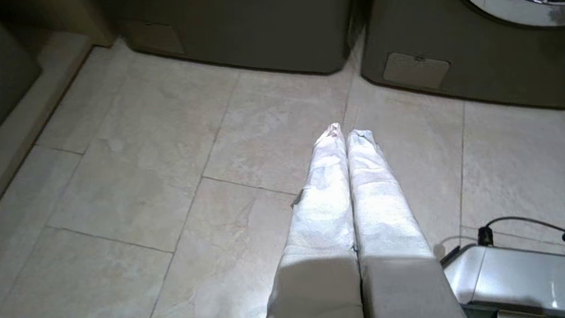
(1) distance from camera to the floor tiles @ (x=177, y=184)? Measure in inches. Roughly is fine. Tell me briefly.
Solution: Close to 38 inches.
(2) Along the viewing direction, how far away is the surface at (x=19, y=115)? Measure in inches. Roughly is fine. Answer in a sentence.
Solution: It's 41 inches away.
(3) Depth check: is the surface at (x=158, y=235) in front of the surface at (x=142, y=32) from the camera's point of view?
Solution: Yes.
(4) Distance between the surface at (x=158, y=235) and the floor tiles @ (x=177, y=184) please
Measure in inches. Roughly is fine. Tell me briefly.
Solution: Roughly 5 inches.
